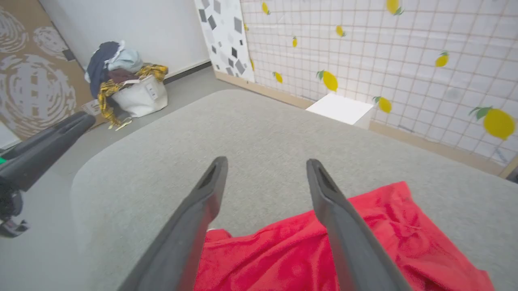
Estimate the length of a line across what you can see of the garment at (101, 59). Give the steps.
Real size ≈ 35.0 cm
Opposite edges: (90, 92), (108, 41)
Size in the image = √((108 − 90)² + (92 − 41)²) = 54 px
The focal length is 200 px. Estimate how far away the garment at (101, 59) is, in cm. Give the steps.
Distance from the camera = focal length × real size / size in the image = 200 × 35.0 / 54 = 129.6 cm
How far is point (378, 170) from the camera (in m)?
0.30
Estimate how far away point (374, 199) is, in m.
0.26
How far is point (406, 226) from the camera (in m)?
0.22
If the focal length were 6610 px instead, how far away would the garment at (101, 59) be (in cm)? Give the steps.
Distance from the camera = focal length × real size / size in the image = 6610 × 35.0 / 54 = 4284.3 cm
